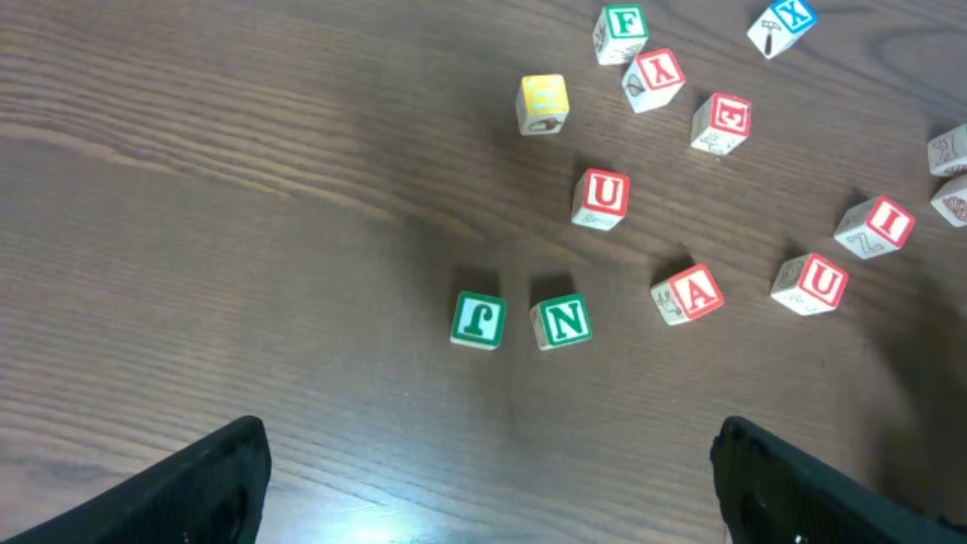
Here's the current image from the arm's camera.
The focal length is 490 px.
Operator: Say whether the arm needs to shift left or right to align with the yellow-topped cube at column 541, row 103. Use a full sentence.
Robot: To center on the yellow-topped cube at column 541, row 103, the arm must translate right.
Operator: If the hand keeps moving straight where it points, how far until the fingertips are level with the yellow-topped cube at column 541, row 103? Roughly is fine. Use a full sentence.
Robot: Moving straight along its axis, the tool tip reaches the level of the yellow-topped cube at column 541, row 103 after 29cm.
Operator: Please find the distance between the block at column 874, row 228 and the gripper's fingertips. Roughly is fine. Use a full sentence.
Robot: Right now, the block at column 874, row 228 is 38cm from the gripper tips.
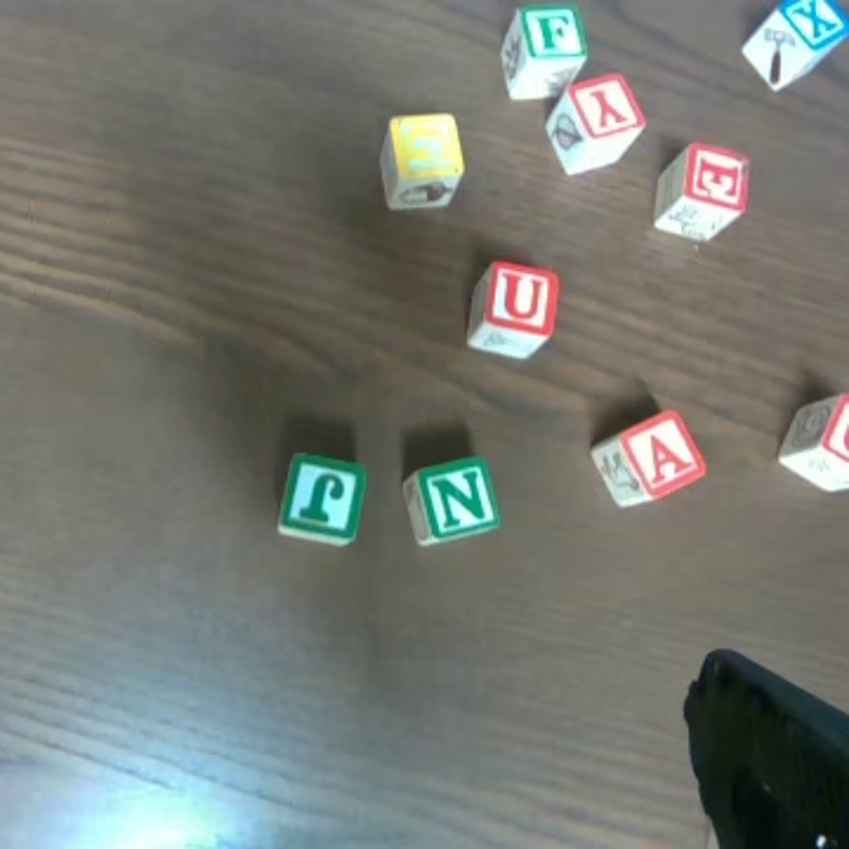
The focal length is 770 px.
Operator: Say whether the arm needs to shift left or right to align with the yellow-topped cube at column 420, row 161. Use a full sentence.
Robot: To center on the yellow-topped cube at column 420, row 161, the arm must translate right.
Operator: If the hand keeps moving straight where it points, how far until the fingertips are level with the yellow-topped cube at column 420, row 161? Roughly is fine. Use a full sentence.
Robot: Moving straight along its axis, the tool tip reaches the level of the yellow-topped cube at column 420, row 161 after 29cm.
